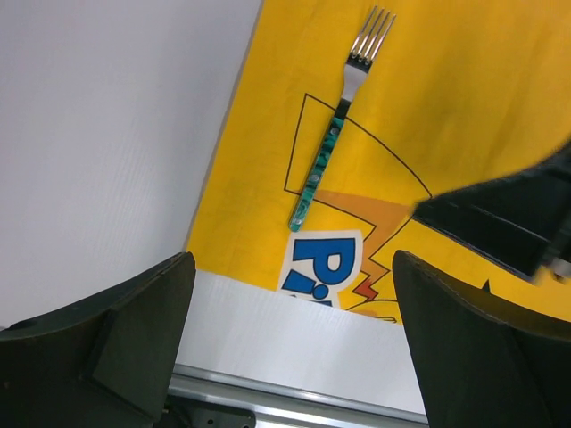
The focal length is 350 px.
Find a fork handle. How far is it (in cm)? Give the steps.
Location: (330, 140)
Endpoints: (292, 231), (339, 118)
Size in pixels = sqrt((339 - 292)^2 + (231 - 118)^2) = 122 px
Physical size: about 11.5 cm
Distance = focal length * physical size / size in pixels = 350 * 11.5 / 122 = 33.0 cm
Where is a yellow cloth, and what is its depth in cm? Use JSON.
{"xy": [465, 97], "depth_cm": 34.2}
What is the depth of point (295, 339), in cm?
37.8
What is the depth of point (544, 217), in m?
0.190
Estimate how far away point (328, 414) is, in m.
0.407
